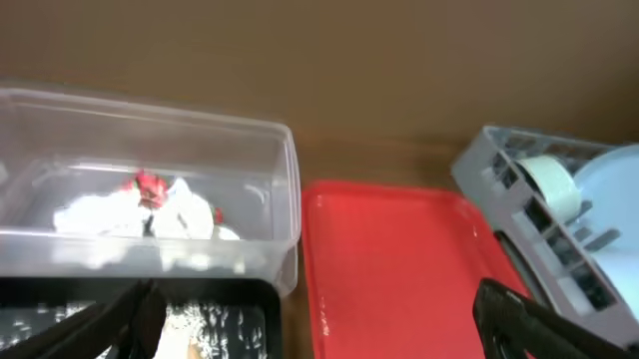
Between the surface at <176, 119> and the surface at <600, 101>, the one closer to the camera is the surface at <176, 119>.
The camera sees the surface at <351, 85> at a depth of 0.561 m.
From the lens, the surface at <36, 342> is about 0.059 m away.
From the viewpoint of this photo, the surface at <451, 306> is 0.400 m away.
